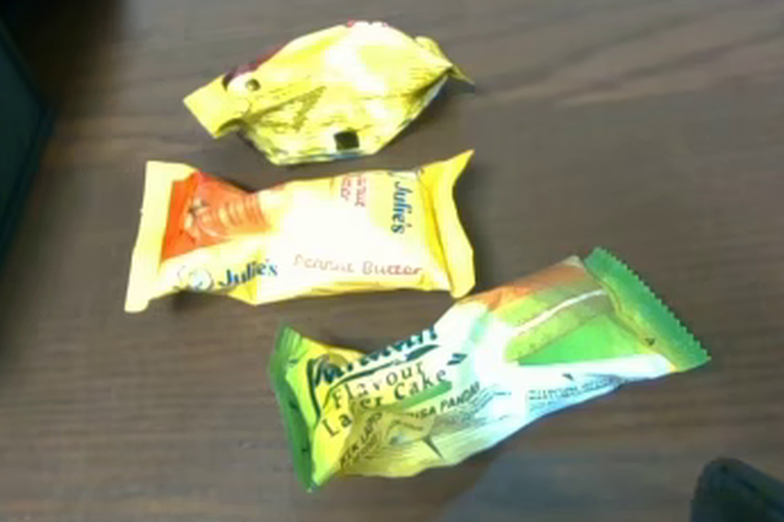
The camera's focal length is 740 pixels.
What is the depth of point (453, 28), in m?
0.338
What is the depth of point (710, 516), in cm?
9.0
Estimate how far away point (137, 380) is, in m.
0.251
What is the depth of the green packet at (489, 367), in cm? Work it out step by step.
Physical span ≈ 4.2 cm
Edge pixels: (471, 296), (506, 435)
Apparent span = √((506 − 471)² + (435 − 296)²) = 143 px
Depth = focal length × physical span / apparent span = 740 × 4.2 / 143 = 21.7 cm
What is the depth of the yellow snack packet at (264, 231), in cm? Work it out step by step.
Physical span ≈ 11.3 cm
Edge pixels: (139, 236), (459, 224)
Apparent span = √((459 − 139)² + (236 − 224)²) = 320 px
Depth = focal length × physical span / apparent span = 740 × 11.3 / 320 = 26.1 cm
